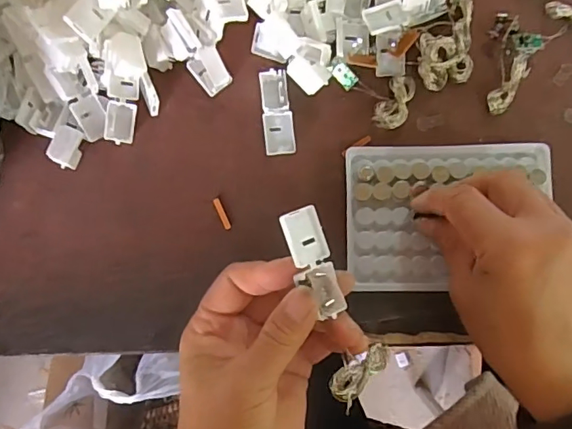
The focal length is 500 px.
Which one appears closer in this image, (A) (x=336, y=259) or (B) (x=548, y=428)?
(B) (x=548, y=428)

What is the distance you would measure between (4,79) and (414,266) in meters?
0.297

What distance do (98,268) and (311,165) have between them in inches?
6.33

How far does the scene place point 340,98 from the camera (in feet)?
1.127

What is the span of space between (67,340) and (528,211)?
289 mm

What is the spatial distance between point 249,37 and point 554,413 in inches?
11.55

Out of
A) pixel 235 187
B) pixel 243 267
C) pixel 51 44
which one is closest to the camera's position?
pixel 243 267

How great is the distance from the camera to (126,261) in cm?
34.2

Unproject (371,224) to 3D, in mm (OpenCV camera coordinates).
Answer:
(56, 7, 327)

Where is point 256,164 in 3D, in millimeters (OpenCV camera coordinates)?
(-20, -33, 342)

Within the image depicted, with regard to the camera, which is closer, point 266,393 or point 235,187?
point 266,393

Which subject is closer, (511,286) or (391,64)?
(511,286)

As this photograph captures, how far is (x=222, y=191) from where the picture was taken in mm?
342

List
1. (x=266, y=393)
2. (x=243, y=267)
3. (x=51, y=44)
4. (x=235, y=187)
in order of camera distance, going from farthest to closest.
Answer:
1. (x=235, y=187)
2. (x=51, y=44)
3. (x=243, y=267)
4. (x=266, y=393)

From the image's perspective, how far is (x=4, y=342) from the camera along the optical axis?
0.329 m

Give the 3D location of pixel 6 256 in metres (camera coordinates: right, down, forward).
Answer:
(-0.192, 0.029, 0.344)

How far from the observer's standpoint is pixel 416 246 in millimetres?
322

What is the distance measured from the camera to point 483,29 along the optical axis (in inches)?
13.72

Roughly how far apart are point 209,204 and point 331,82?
0.379ft

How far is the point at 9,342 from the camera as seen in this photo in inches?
12.94

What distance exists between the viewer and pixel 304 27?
1.156 ft

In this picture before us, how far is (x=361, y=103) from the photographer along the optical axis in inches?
13.47

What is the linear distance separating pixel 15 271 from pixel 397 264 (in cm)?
25.7
